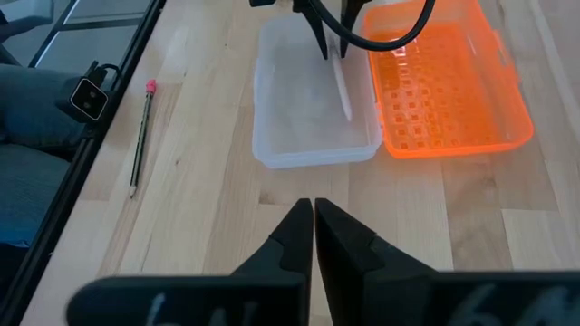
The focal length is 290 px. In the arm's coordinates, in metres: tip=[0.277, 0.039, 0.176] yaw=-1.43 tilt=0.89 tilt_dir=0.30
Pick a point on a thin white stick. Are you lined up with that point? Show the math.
Thin white stick: pixel (344, 91)
Where the gripper would land if lowered vertically: (338, 283)
Gap right in the image ≈ 0.025 m
Gap up in the image ≈ 0.213 m
Image right, in the arm's axes = (cos(yaw), sin(yaw)) = (cos(-1.43), sin(-1.43)) = (0.140, -0.990)
Image up, in the arm's axes = (-sin(yaw), cos(yaw)) = (0.990, 0.140)
Move = gap right × image right + gap up × image up = 0.025 × (0.140, -0.990) + 0.213 × (0.990, 0.140) = (0.214, 0.005) m
Goal = tip + move = (0.277, 0.039) + (0.214, 0.005) = (0.491, 0.044) m
Distance to move = √(0.214² + 0.005²) = 0.214 m
Lined up (within 0.02 m)? 0.214 ≥ 0.02, so no
